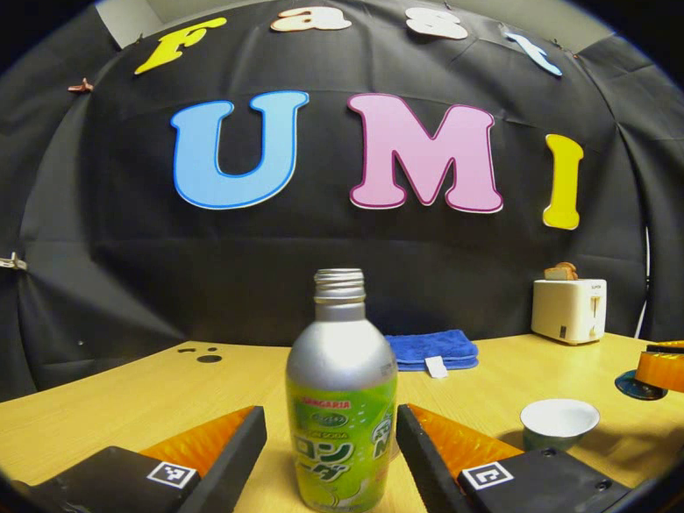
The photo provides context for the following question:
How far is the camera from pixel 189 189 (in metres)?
0.555

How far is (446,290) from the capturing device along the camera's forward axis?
617mm

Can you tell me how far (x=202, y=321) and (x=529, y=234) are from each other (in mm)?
868

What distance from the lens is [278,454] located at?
0.707 ft

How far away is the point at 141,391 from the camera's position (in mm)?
321

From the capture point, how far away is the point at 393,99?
0.563 meters

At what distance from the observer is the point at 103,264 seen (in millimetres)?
548

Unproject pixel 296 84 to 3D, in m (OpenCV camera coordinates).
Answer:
(-0.102, -0.478, 0.558)

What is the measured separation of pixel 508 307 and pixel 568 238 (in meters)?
0.304

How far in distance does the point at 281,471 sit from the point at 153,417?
20.6 centimetres

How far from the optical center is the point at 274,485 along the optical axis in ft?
0.536

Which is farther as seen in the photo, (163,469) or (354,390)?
(354,390)

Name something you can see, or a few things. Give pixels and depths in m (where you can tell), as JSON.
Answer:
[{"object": "teacup", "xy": [559, 420]}, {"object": "green label", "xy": [342, 416], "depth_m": 0.129}]

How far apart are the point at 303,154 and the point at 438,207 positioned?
1.045ft

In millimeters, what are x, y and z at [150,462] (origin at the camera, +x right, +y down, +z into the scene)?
(-74, 88, 60)

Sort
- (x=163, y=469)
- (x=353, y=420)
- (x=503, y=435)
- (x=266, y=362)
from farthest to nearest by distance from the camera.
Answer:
(x=266, y=362)
(x=503, y=435)
(x=353, y=420)
(x=163, y=469)

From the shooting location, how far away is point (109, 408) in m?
0.239
